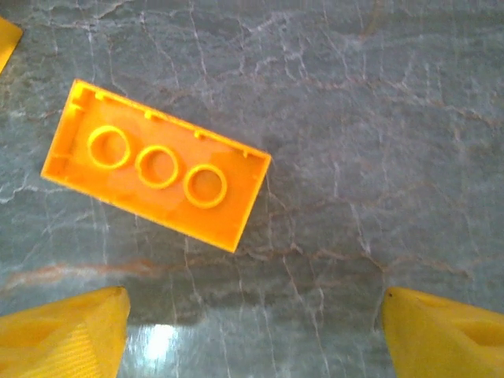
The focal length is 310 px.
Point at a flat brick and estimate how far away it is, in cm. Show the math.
Position in the image: (157, 165)
Edges: (57, 126), (253, 204)
Apparent size = sqrt((253 - 57)**2 + (204 - 126)**2) = 211 px
Actual size ~ 6.4 cm
Depth = focal length * actual size / apparent size = 310 * 6.4 / 211 = 9.4 cm
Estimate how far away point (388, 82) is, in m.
0.10
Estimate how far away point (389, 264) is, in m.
0.11
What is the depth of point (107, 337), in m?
0.08
